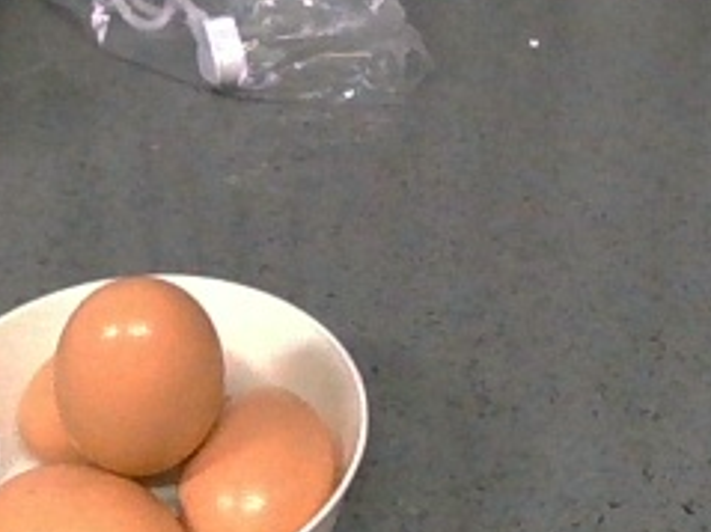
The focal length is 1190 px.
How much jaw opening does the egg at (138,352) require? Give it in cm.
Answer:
4.1 centimeters
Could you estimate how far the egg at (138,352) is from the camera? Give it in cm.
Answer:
29.1 centimeters
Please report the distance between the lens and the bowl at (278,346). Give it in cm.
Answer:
34.8 centimeters
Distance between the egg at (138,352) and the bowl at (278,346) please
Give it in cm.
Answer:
6.5 centimeters
